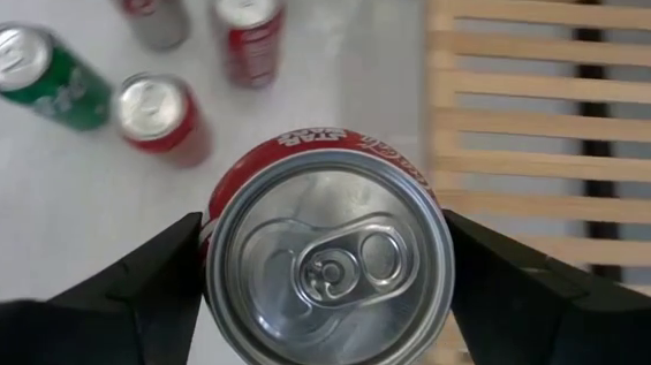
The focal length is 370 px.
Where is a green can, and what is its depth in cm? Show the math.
Position in the image: (36, 74)
Edge pixels: (30, 107), (60, 42)
Size in pixels = √((60 - 30)² + (107 - 42)²) = 72 px
Real size ≈ 5.7 cm
Distance from the camera = focal length · real size / size in pixels = 370 · 5.7 / 72 = 29.3 cm
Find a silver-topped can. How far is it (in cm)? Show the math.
Position in the image: (327, 241)
Edge pixels: (207, 253), (452, 253)
Size in pixels = 452 - 207 = 245 px
Real size ≈ 5.5 cm
Distance from the camera = focal length · real size / size in pixels = 370 · 5.5 / 245 = 8.3 cm
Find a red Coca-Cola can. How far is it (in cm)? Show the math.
Position in the image: (248, 5)
Edge pixels: (214, 27), (281, 27)
Size in pixels = 281 - 214 = 67 px
Real size ≈ 5.5 cm
Distance from the camera = focal length · real size / size in pixels = 370 · 5.5 / 67 = 30.4 cm
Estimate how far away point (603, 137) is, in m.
0.244
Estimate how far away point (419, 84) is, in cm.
42.9
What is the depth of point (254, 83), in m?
0.395
